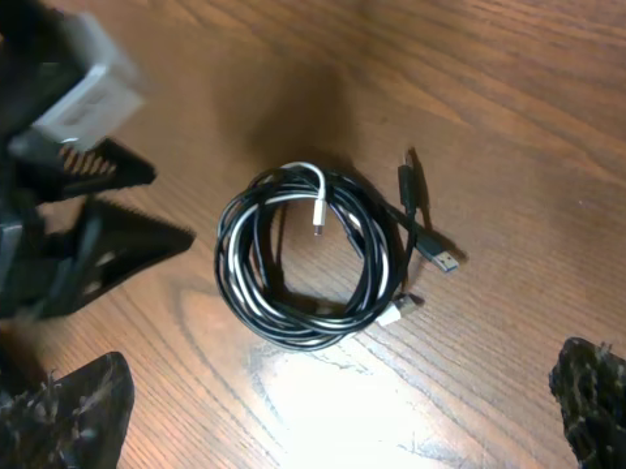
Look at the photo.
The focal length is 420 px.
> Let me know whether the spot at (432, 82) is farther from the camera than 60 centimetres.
No
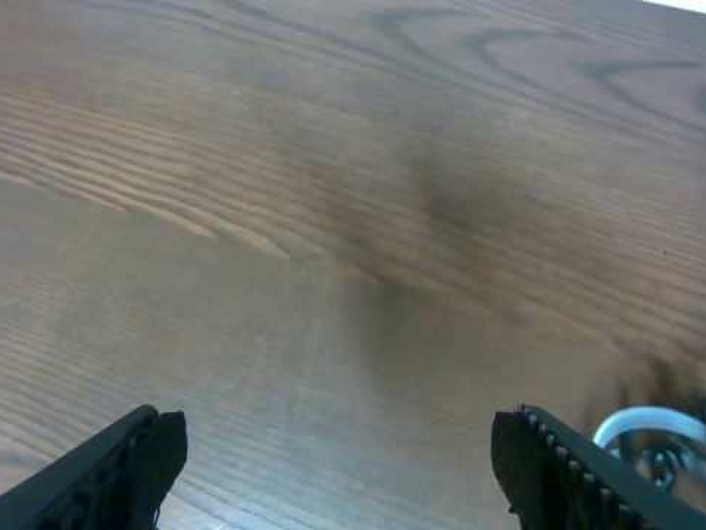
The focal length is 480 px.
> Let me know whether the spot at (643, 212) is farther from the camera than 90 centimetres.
No
